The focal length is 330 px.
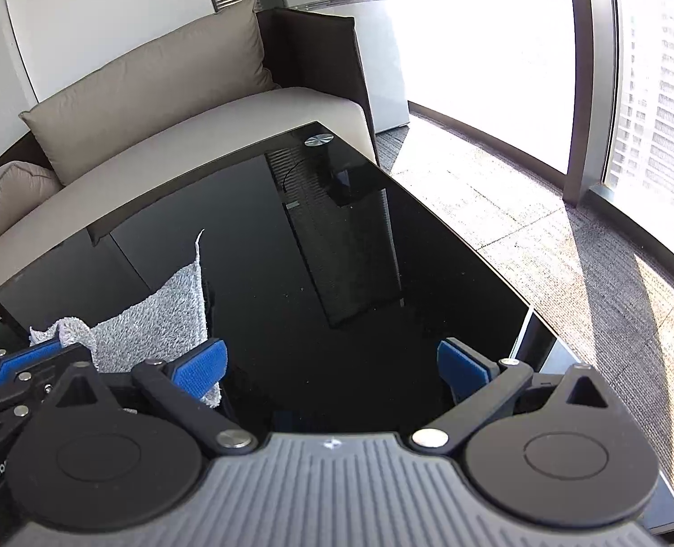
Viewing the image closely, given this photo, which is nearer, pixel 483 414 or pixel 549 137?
pixel 483 414

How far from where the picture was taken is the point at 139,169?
0.769 metres

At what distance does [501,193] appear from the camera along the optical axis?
1046 mm

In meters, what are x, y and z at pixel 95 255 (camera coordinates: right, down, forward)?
(-0.321, -0.021, 0.358)

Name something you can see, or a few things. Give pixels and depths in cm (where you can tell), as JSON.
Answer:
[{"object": "towel", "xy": [156, 321]}, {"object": "metal disc", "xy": [318, 140], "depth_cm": 43.9}]

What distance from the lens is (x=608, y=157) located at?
783 millimetres

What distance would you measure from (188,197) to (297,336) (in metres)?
0.291

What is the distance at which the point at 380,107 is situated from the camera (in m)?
1.460

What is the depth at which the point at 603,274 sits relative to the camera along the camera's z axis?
27.86 inches

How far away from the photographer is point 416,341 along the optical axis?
193 mm

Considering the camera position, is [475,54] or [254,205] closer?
[254,205]

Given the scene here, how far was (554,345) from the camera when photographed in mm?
163

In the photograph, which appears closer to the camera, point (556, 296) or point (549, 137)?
point (556, 296)

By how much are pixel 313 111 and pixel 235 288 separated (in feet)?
2.065

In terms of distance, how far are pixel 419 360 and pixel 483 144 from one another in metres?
1.423

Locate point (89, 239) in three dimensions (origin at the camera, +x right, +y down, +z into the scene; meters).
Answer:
(-0.371, -0.048, 0.397)

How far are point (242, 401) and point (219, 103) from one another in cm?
112.8

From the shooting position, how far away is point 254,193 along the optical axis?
362 millimetres
